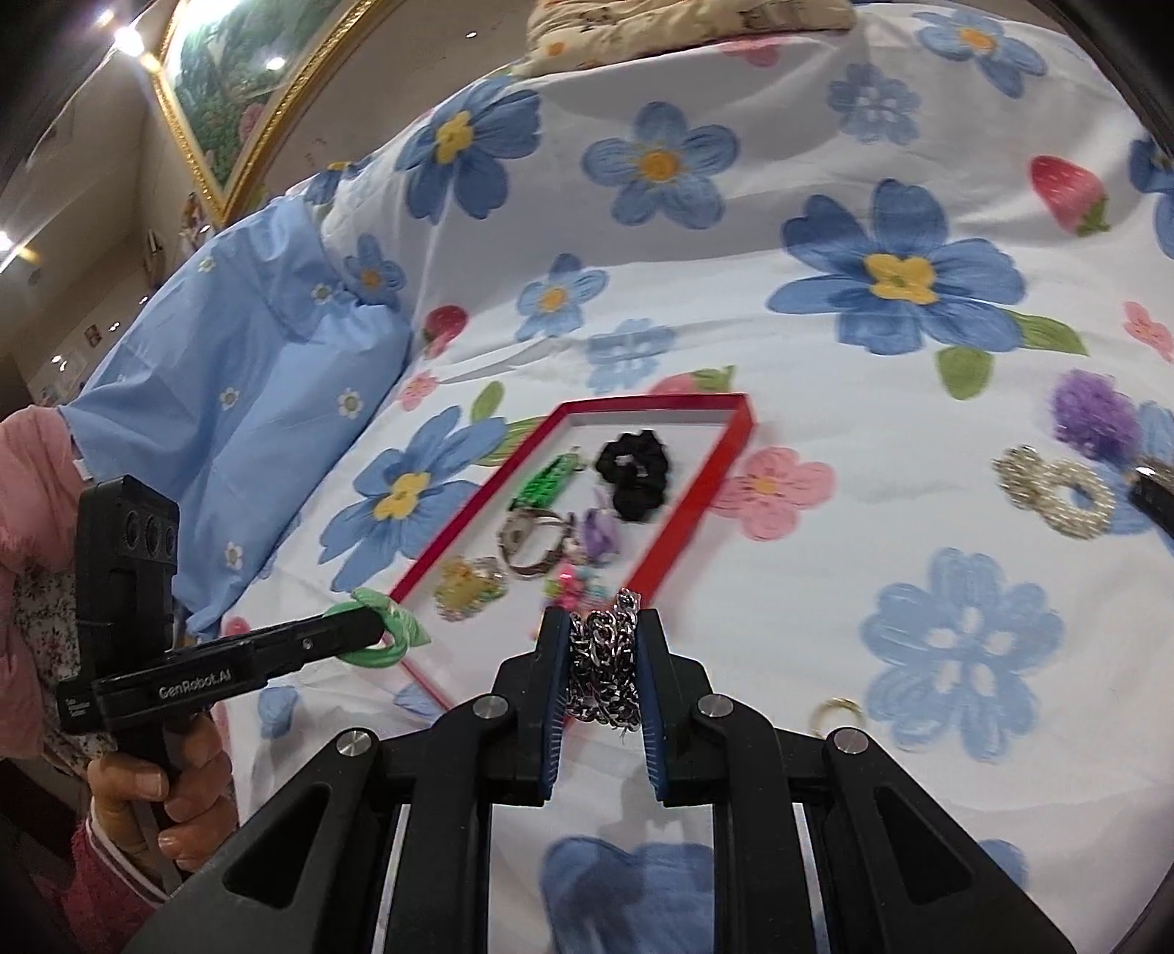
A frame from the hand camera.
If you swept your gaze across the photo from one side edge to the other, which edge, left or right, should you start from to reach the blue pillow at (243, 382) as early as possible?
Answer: left
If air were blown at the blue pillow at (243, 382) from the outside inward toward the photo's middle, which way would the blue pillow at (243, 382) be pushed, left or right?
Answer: right
